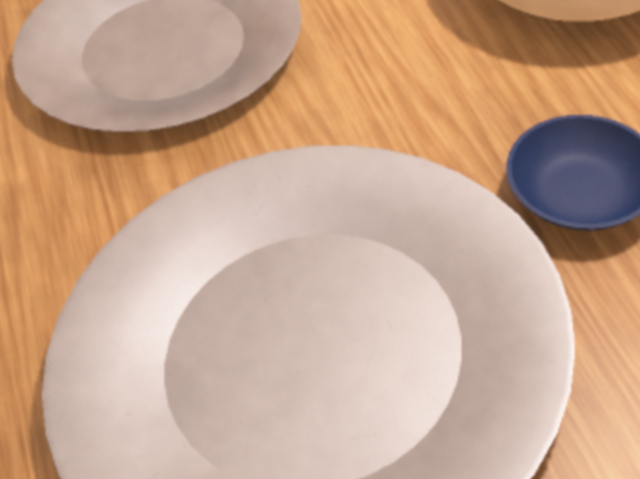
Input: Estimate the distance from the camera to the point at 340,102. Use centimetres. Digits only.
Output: 65.6
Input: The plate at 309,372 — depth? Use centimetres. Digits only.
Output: 52.5
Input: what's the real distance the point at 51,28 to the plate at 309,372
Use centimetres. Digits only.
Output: 34.4
